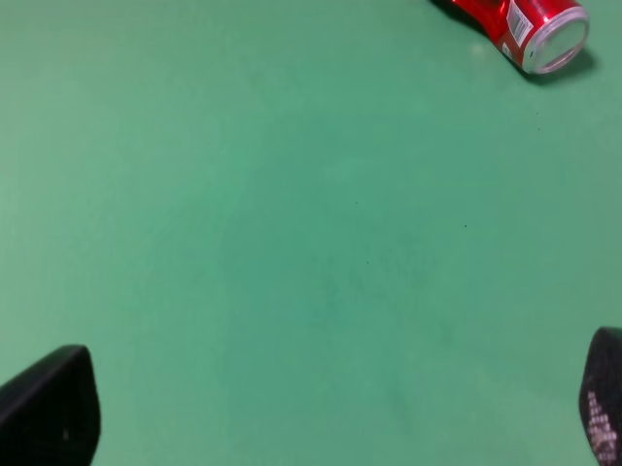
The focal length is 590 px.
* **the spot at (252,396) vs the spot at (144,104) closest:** the spot at (252,396)
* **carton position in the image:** no carton in this image
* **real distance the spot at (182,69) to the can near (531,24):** 10.0 inches
